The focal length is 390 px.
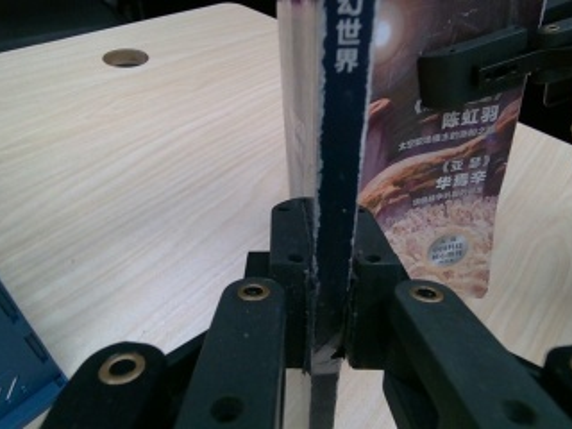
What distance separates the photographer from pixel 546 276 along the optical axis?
27.6cm

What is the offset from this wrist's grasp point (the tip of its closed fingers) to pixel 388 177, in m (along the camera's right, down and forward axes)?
(0.040, -0.025, 0.075)

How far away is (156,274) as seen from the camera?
0.786ft

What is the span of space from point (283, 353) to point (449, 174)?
16.1 cm

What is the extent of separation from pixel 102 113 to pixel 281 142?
16.6cm

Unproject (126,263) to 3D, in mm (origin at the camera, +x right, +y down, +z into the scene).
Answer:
(-100, 31, 242)

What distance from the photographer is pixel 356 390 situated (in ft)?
0.664

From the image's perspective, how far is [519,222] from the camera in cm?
31.5

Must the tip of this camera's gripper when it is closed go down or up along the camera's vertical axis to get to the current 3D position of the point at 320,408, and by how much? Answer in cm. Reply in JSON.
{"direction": "down", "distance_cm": 3.9}

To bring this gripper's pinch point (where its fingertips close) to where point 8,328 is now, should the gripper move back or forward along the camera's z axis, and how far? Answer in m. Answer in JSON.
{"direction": "forward", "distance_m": 0.037}

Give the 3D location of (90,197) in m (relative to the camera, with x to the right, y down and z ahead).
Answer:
(-0.141, -0.012, 0.278)

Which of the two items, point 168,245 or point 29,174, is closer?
point 168,245

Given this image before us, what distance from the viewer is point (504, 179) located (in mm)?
355

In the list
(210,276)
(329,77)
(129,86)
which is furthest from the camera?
(129,86)

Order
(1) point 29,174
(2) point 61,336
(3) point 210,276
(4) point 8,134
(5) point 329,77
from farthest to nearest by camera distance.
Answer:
1. (4) point 8,134
2. (1) point 29,174
3. (3) point 210,276
4. (2) point 61,336
5. (5) point 329,77

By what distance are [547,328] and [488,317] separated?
1.50 inches

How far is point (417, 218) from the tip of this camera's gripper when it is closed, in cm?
11.1

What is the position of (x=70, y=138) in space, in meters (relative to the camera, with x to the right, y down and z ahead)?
(-0.181, -0.064, 0.324)

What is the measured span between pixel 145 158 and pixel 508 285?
28.9 cm

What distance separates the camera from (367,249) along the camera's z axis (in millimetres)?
84

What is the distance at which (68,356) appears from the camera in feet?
0.649

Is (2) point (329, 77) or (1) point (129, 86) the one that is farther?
(1) point (129, 86)

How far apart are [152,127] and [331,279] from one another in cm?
31.5

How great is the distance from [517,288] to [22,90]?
45.7 cm

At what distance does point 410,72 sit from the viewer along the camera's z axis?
16.2cm

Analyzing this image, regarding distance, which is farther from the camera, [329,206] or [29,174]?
[29,174]

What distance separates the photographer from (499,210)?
0.322 meters
